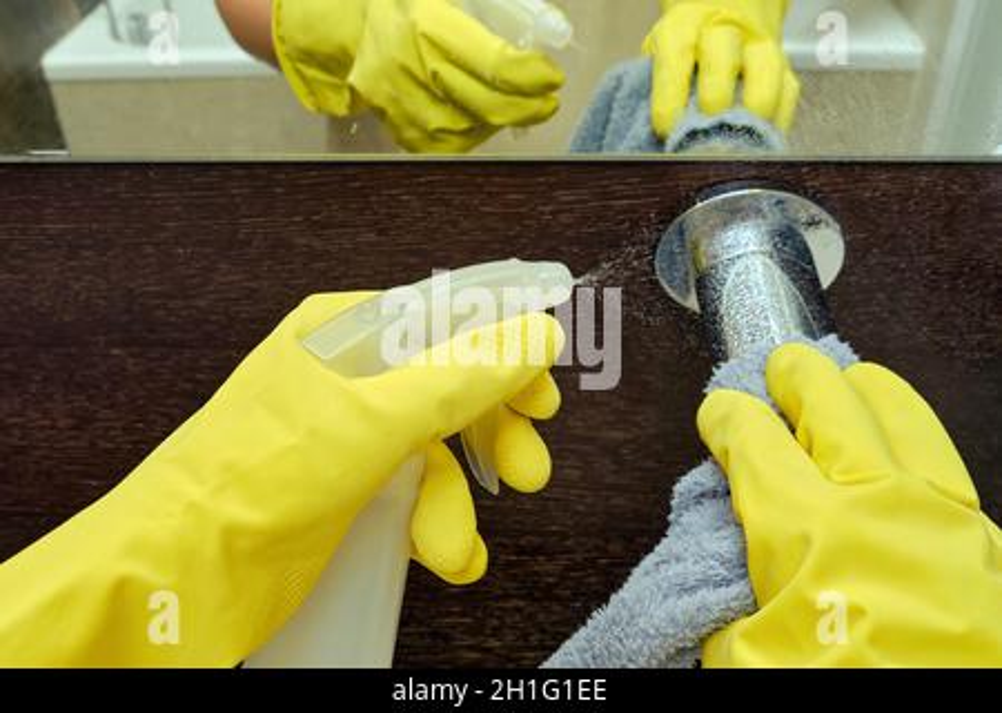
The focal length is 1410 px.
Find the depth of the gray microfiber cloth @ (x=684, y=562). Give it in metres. 0.652 metres.
